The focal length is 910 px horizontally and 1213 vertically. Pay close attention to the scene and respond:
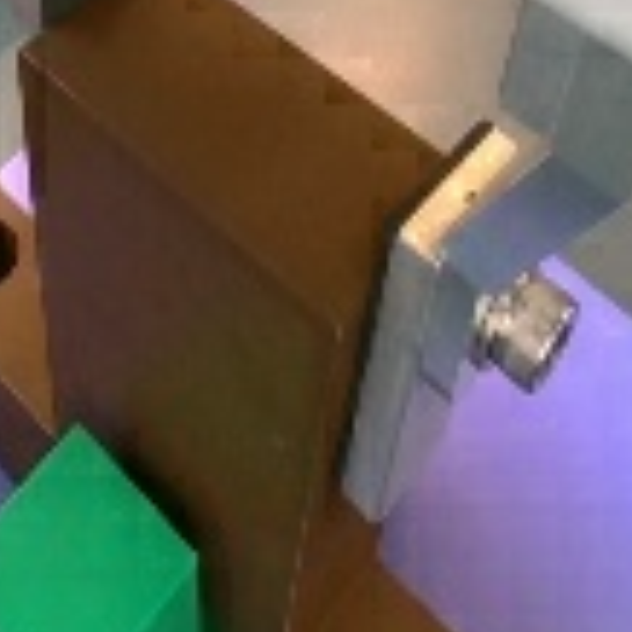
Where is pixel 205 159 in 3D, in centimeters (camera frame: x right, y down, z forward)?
(-1.6, -1.7, 13.4)

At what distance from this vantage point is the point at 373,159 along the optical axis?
0.138 metres

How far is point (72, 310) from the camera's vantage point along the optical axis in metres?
0.164

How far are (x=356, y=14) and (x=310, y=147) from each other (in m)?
0.259

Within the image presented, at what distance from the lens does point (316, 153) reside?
0.138m

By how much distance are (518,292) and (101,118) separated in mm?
63

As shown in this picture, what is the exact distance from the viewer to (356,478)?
0.143m

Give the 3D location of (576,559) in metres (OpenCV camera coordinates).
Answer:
(0.059, 0.042, 0.217)

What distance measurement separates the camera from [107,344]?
16.1 cm

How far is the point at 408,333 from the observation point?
12.0 cm

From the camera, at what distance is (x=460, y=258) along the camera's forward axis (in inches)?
4.42

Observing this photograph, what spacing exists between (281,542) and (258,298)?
36 mm

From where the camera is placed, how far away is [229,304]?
0.131 metres

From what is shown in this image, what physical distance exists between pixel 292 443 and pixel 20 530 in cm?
5.0

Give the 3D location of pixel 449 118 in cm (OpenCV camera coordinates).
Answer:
(4.8, -5.4, 36.2)

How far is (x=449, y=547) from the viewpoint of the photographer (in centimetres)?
21.5

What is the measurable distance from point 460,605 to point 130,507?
0.290 feet

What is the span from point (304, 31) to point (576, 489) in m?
0.205
